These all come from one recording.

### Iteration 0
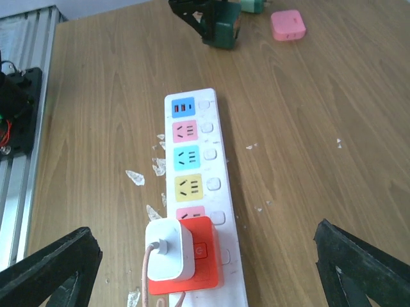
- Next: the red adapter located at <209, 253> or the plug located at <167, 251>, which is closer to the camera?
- The plug.
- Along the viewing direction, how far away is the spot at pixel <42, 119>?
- 16.9 inches.
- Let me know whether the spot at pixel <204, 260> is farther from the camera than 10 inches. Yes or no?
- No.

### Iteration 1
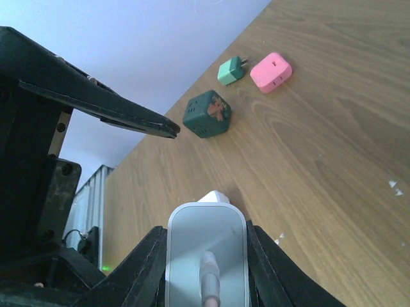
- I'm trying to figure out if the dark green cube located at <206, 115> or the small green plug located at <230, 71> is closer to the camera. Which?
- The dark green cube.
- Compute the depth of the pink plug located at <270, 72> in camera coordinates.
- 15.5 inches.
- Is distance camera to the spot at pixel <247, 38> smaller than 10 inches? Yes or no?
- No.
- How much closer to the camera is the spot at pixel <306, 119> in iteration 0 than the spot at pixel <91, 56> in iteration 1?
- 6.9 inches.
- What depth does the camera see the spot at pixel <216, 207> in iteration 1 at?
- 3.4 inches.
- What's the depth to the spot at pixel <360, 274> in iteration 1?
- 8.1 inches.
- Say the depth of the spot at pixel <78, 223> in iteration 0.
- 13.1 inches.
